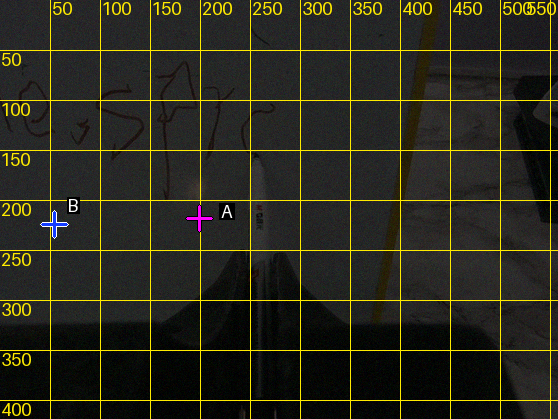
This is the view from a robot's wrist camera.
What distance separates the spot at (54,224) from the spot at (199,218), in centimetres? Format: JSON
{"result_cm": 10.5}
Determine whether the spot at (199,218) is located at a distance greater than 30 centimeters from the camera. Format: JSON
{"result": false}
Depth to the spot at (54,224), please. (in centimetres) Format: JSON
{"result_cm": 24.0}
